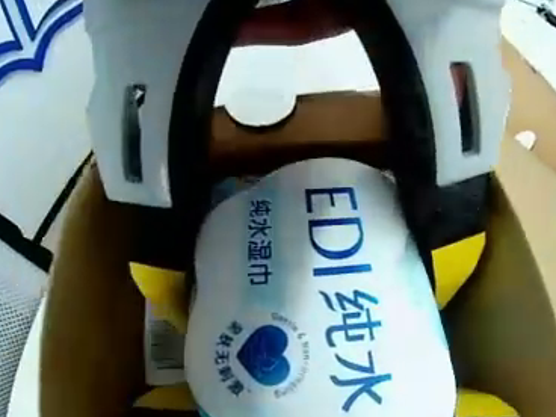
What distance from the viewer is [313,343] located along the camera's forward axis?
7.7 centimetres

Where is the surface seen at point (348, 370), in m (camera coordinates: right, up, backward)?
(0.017, -0.041, -0.071)

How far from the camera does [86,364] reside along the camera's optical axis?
0.091 m

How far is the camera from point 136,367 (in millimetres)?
122

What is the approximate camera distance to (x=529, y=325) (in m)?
0.068

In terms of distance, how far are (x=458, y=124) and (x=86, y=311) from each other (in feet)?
0.447

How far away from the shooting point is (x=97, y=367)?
9.6cm

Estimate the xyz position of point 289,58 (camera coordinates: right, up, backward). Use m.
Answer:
(0.007, 0.159, -0.311)

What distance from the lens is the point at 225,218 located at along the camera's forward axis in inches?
4.17

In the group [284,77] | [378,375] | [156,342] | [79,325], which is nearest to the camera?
[378,375]

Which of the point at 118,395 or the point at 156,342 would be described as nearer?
the point at 118,395

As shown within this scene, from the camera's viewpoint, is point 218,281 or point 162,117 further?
point 218,281

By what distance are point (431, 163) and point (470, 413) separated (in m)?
0.074

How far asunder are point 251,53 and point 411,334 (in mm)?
333

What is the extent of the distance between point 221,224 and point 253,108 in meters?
0.051

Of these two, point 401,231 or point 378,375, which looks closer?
point 378,375

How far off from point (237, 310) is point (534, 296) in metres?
0.088

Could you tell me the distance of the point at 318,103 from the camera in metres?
0.122

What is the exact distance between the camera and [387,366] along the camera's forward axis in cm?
7.1

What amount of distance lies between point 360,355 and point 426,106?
0.066 metres

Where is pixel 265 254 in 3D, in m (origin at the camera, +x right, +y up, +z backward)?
(-0.004, -0.014, -0.094)

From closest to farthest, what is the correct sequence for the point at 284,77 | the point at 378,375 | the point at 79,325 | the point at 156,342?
the point at 378,375 → the point at 79,325 → the point at 156,342 → the point at 284,77

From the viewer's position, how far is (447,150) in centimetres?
7.6
